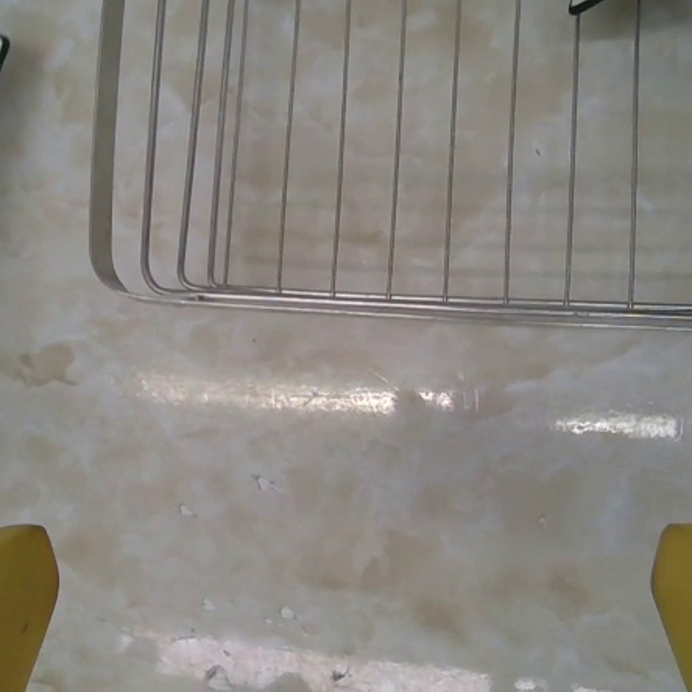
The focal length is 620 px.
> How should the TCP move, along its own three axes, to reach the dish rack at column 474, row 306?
The hand-frame displacement from the fingertips to the dish rack at column 474, row 306 is 7 centimeters to the right, 6 centimeters down and 24 centimeters forward.
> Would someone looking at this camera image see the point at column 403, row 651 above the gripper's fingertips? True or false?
False.
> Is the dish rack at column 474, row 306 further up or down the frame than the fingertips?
The dish rack at column 474, row 306 is further up in the frame.
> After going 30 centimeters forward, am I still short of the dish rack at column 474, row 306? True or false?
False
